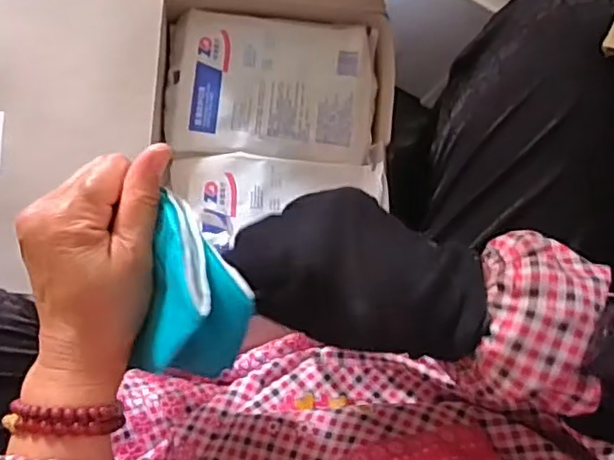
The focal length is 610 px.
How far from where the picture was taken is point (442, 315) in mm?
310

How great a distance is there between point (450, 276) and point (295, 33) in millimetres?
314

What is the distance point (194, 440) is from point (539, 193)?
0.973 ft

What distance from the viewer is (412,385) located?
445mm

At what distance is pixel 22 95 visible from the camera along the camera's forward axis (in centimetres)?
48.7

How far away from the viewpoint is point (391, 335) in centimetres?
30.6

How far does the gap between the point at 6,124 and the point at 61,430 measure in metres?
0.286

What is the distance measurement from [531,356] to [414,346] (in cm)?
5.6

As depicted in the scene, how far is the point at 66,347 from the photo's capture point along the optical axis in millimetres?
318

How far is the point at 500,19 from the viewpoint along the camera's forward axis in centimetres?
47.3

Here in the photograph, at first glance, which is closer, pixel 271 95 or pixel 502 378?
pixel 502 378

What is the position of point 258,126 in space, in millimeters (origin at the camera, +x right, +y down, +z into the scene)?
(-42, -90, 535)

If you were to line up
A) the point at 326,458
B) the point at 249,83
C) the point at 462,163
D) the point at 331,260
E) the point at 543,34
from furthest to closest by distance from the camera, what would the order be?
the point at 249,83 → the point at 462,163 → the point at 543,34 → the point at 326,458 → the point at 331,260

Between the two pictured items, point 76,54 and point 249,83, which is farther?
point 249,83

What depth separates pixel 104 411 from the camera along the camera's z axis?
32.1 centimetres

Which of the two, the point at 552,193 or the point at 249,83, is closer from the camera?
the point at 552,193

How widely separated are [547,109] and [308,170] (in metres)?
0.200

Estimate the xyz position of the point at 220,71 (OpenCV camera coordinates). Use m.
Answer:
(-0.075, -0.137, 0.532)

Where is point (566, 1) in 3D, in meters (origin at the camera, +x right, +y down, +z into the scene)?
(0.182, -0.160, 0.435)

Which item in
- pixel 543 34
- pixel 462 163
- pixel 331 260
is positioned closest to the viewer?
pixel 331 260

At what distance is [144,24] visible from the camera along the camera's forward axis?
1.607 ft

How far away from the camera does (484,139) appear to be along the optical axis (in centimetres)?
46.3

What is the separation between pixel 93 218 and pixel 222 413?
18.6 cm
